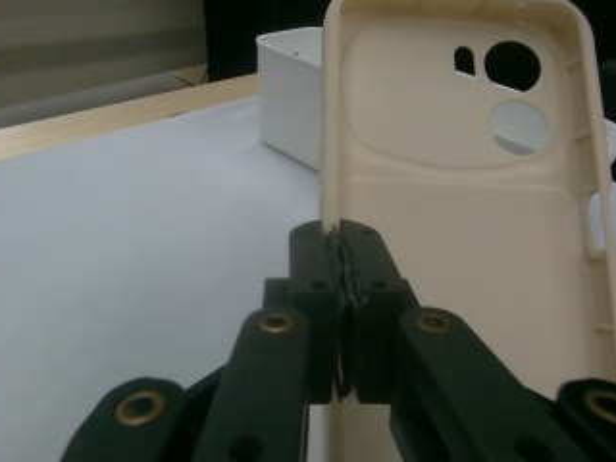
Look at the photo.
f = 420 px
Query: Give the depth of the point at (282, 154) relative to the camera. Use cm. Number only.
Result: 39.4
Query: Which is at a greater distance from the camera, the point at (283, 135) or the point at (27, 72)?
Result: point at (27, 72)
Query: Is the point at (226, 303) nearer the camera than the point at (29, 366), or is it the reverse?
Result: point at (29, 366)
Query: depth of the point at (538, 326)
Use cm. Number only.
Result: 11.3
Query: Now find how far the point at (538, 326) is from the point at (283, 135). Use cm. Number only.
Result: 29.6
Query: I'd like the distance from the camera to the point at (4, 60). Use cm. Number only.
Result: 119.9
Query: What is the Euclidean distance between the point at (282, 154) and the point at (226, 303) (cm)? Number only.
Result: 18.6
